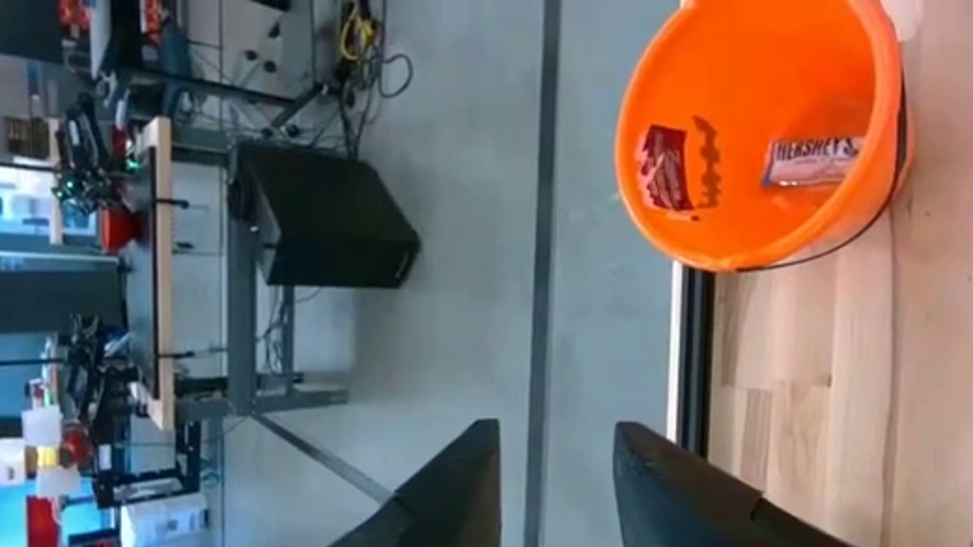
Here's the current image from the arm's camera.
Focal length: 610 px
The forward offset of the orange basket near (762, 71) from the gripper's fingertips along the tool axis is 34.0 cm.
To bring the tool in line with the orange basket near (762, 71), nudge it right.
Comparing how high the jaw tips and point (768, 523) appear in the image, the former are higher.
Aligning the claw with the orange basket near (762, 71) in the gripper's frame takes 16.0 cm right and 8.8 cm up.
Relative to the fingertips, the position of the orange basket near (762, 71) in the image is higher.
